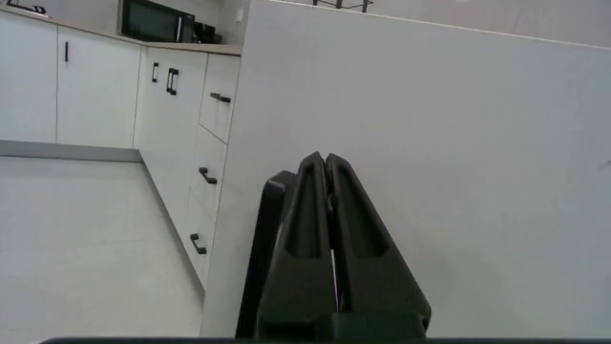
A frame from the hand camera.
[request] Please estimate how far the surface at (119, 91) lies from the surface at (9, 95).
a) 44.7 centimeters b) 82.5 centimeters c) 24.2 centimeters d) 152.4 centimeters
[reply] a
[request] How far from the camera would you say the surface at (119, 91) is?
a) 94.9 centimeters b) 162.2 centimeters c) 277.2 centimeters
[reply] b
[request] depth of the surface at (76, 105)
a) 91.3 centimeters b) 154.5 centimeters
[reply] b
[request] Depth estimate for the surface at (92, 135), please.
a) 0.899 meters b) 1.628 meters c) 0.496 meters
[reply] b
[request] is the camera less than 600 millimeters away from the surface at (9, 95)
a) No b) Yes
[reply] a
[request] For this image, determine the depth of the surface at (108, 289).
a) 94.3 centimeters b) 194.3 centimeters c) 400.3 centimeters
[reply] a
